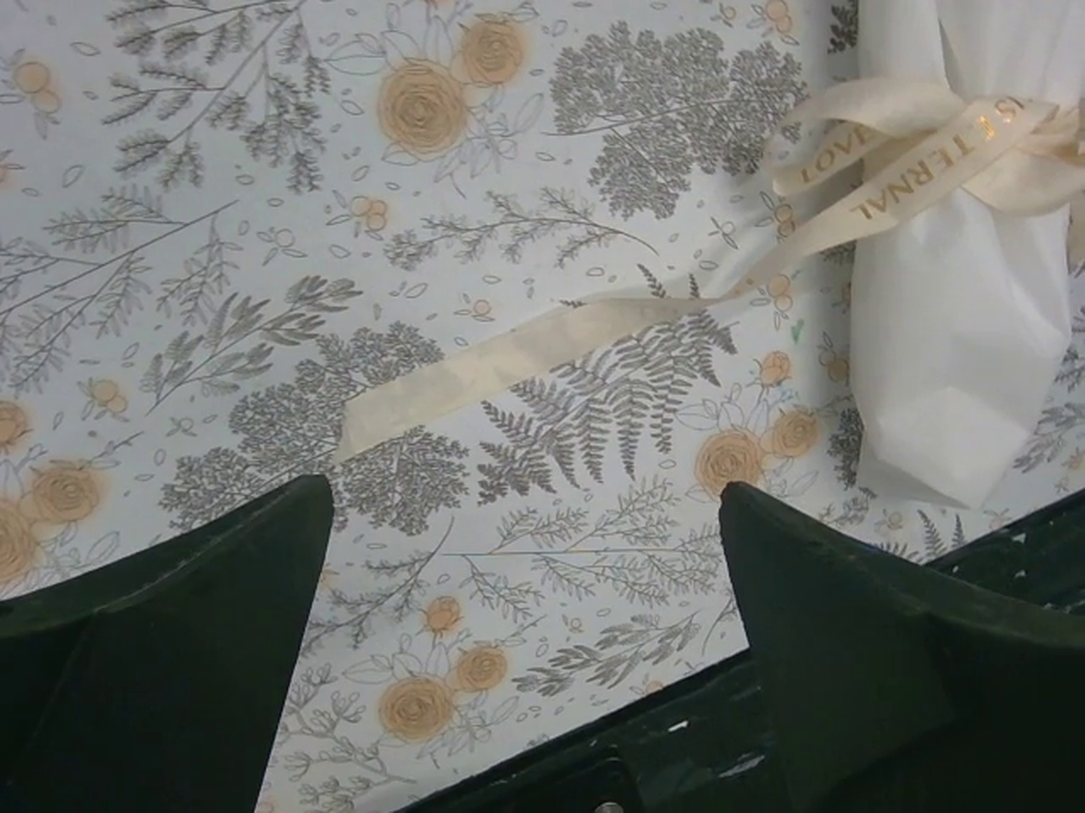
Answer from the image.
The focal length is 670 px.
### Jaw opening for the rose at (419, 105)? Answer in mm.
About 40 millimeters.

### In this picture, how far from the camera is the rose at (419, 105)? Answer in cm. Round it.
About 30 centimeters.

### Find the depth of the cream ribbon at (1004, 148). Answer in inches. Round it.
About 11 inches.

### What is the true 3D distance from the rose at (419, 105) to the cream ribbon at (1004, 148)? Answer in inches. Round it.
About 10 inches.

